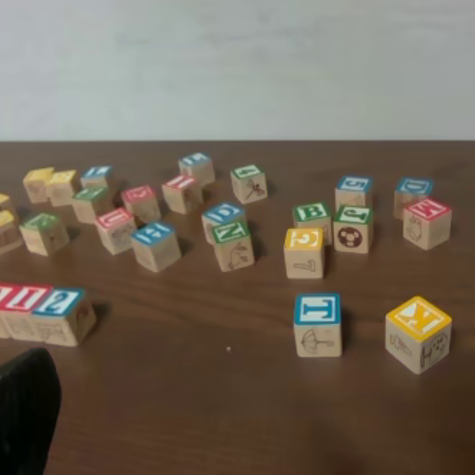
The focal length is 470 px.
1. Ignore everything else; how wide is the yellow block @ (418, 317)?
That'd be about 2.7 cm.
2. Depth estimate for the yellow block @ (418, 317), please.
29.5 cm from the camera.
